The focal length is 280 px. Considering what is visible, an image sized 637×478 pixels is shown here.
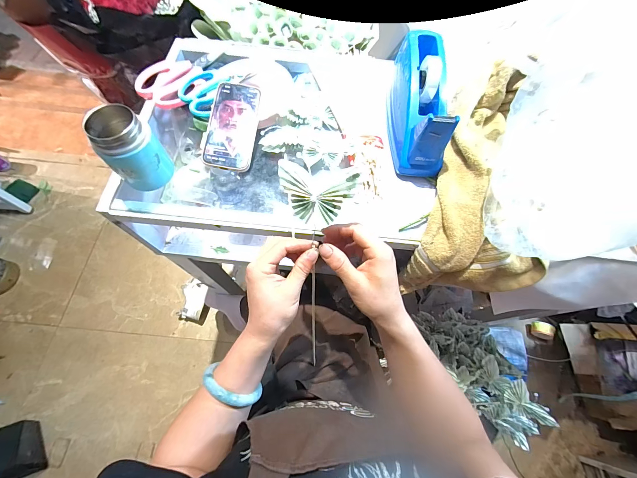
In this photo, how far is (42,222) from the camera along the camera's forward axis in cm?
117.5

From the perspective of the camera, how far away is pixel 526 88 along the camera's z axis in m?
0.441

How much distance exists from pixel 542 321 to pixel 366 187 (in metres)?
1.154

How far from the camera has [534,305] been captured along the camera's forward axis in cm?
44.6

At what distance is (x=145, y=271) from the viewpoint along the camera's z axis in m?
1.132

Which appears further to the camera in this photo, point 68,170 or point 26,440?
point 68,170

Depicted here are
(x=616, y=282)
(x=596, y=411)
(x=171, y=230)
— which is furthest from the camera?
(x=596, y=411)

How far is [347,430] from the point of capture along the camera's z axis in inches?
10.65

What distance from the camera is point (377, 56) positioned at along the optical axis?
0.716 meters

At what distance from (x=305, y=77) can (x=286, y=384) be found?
57.1 centimetres

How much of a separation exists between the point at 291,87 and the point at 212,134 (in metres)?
0.174

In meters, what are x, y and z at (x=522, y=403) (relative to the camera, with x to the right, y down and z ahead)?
(0.425, 0.342, 0.579)

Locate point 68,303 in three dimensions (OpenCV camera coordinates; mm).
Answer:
(-954, 246, 1064)

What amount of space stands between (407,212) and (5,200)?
155.1 cm

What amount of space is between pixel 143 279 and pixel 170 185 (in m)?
0.771

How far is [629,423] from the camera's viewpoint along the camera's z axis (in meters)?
0.892

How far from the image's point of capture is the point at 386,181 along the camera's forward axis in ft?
1.424

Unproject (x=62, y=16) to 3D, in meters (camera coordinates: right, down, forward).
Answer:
(-0.731, -0.634, 0.793)

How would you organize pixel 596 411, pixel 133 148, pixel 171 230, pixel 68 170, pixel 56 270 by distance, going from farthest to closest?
pixel 68 170 → pixel 56 270 → pixel 596 411 → pixel 171 230 → pixel 133 148

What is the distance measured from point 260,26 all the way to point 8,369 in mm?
1378

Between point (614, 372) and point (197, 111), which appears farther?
point (614, 372)

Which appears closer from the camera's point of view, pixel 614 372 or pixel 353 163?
pixel 353 163

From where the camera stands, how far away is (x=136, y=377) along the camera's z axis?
982 mm
